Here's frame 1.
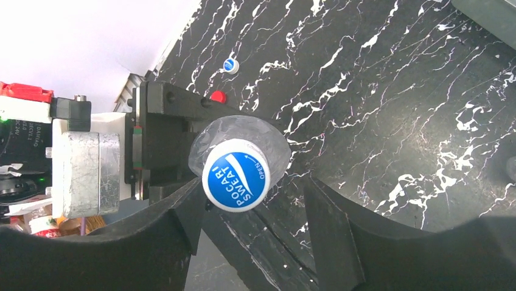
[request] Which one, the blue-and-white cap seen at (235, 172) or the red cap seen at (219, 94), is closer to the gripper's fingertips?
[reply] The blue-and-white cap.
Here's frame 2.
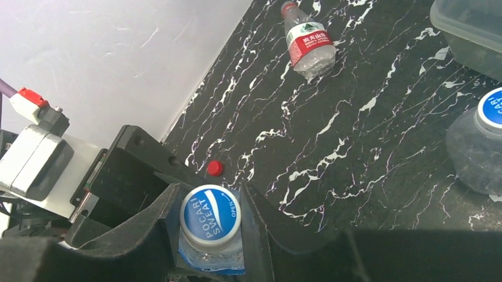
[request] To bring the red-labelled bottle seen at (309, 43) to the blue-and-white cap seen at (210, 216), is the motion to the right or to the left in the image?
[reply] Left.
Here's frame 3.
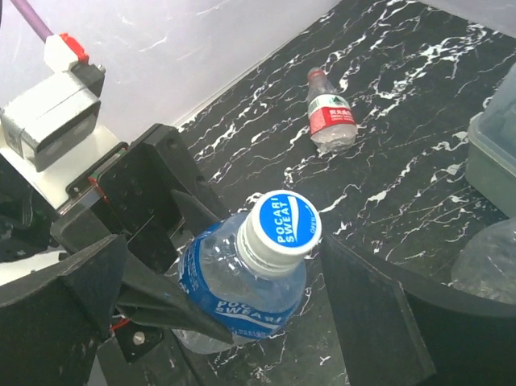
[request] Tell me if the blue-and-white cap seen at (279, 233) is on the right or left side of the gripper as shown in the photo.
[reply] Right.
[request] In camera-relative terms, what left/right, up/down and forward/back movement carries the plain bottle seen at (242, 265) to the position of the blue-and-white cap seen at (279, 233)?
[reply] Right: 1.4 centimeters, up: 1.7 centimeters, back: 2.3 centimeters.
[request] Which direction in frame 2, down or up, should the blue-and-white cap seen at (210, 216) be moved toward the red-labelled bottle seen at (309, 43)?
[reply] Up.
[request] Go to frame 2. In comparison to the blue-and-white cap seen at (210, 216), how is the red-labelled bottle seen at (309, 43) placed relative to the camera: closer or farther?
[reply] Farther.
